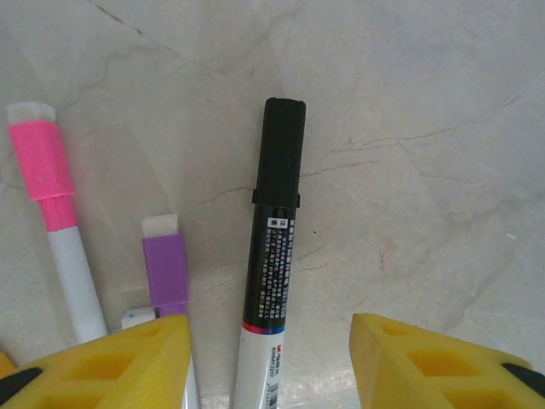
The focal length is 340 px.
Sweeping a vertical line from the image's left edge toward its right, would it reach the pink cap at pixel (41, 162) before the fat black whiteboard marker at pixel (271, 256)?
yes
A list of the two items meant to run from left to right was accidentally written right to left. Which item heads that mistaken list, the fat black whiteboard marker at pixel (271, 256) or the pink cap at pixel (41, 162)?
the fat black whiteboard marker
